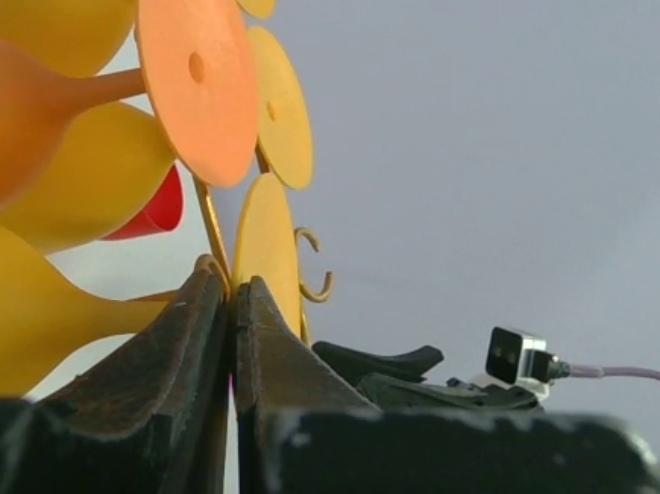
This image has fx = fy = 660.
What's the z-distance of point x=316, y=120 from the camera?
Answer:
0.975 metres
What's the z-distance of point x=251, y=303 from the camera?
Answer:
0.120 metres
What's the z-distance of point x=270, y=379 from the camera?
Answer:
0.087 metres
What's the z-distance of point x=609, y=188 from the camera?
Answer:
0.883 metres
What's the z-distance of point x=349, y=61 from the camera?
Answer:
0.963 metres
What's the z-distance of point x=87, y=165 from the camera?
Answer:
0.289 metres
